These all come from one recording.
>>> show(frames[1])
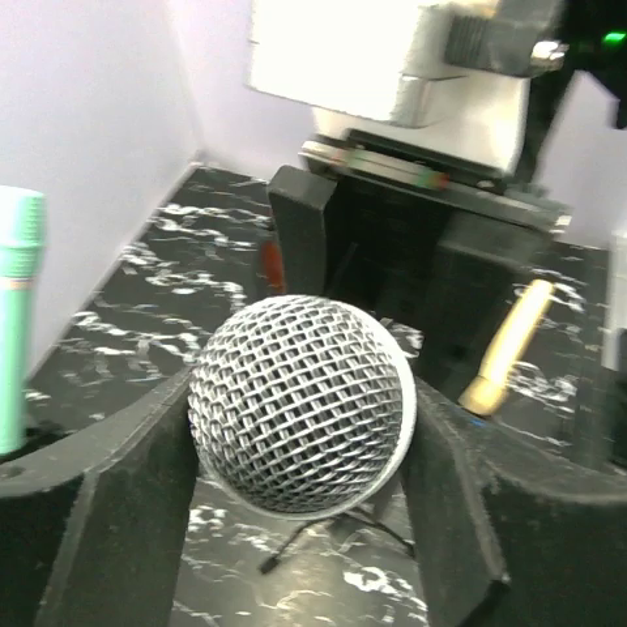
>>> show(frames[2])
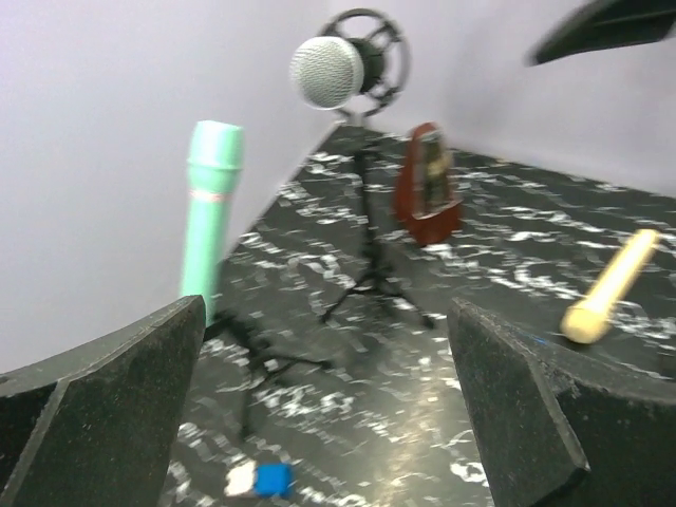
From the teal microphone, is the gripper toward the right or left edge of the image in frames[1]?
right
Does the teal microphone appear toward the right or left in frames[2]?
left
